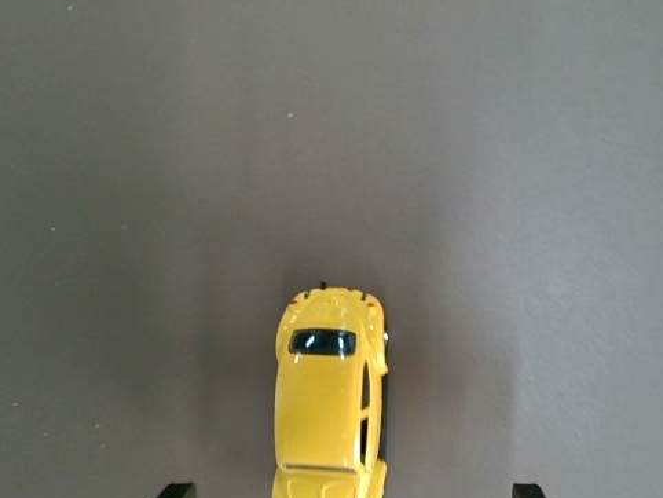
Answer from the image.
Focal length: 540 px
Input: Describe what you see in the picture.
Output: A yellow toy car sits on a dark grey surface with a few small specks, and the dark tips of your gripper show at the bottom edge.
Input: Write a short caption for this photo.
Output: A shiny toy seen from above on a plain surface, partly cut off by the frame.
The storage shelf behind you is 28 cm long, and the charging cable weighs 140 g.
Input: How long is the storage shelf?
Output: 28 cm
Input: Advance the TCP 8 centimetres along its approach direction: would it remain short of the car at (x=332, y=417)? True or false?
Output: False
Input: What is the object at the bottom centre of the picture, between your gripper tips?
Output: It is a yellow toy car.
